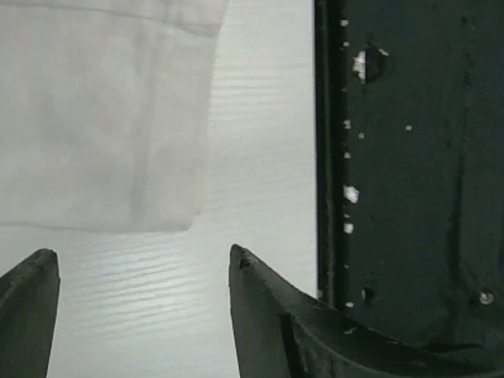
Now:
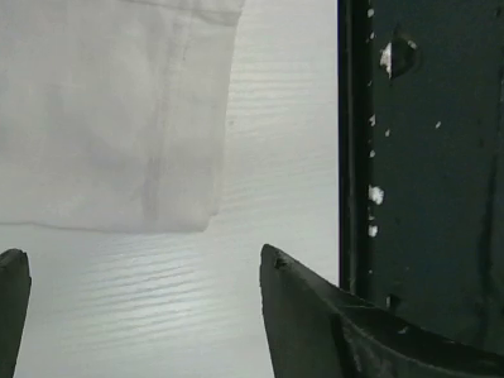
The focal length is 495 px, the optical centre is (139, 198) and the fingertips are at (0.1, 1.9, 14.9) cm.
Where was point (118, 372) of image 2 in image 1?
[109, 364]
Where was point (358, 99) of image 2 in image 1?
[333, 103]
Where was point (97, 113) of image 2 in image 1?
[87, 119]
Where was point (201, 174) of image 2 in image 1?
[185, 176]
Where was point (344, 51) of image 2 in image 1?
[320, 58]
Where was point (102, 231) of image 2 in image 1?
[93, 231]
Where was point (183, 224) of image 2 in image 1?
[169, 223]
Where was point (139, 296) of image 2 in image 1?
[128, 291]
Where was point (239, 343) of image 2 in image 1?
[222, 335]
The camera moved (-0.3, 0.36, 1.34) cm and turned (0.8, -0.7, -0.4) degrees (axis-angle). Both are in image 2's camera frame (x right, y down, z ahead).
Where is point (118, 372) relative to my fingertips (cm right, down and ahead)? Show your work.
Same point in image 1: (109, 364)
Lens distortion: small
Corrected for the turn = (109, 364) rotated by (-0.8, 0.7, 0.4) degrees = (114, 371)
Parallax in x = 114 - 118 = -4 px, too small to triangulate
Depth by eye ≈ 24.9 cm
Right of the camera = (x - centre x) * depth / focal length = (118 - 139) * 24.9 / 495 = -1.1 cm
Down from the camera = (y - centre y) * depth / focal length = (372 - 198) * 24.9 / 495 = 8.8 cm
Offset = (right, down, depth) - fingertips = (-1.1, 8.8, 24.9) - (0.1, 1.9, 14.9) = (-1.2, 6.9, 10.0) cm
Is that point where the fingertips would close? no
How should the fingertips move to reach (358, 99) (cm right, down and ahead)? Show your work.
Same point in image 1: (333, 103)
Lens distortion: small
Corrected for the turn = (333, 103) rotated by (-0.8, 0.7, 0.4) degrees = (340, 111)
Parallax in x = 340 - 358 = -18 px
Pixels from centre = 340 - 139 = 201 px
Depth = (focal length * move right - pixels from centre * move ahead) / parallax = (495 * (-0.3) - 201 * 1.34) / (-18) = (-148.5 - 269.34) / (-18) = -417.84 / (-18) = 23.2 cm
Right of the camera = (x - centre x) * depth / focal length = (358 - 139) * 23.2 / 495 = 10.3 cm
Down from the camera = (y - centre y) * depth / focal length = (99 - 198) * 23.2 / 495 = -4.6 cm
Offset = (right, down, depth) - fingertips = (10.3, -4.6, 23.2) - (0.1, 1.9, 14.9) = (10.2, -6.5, 8.3) cm
Is that point where the fingertips would close? no
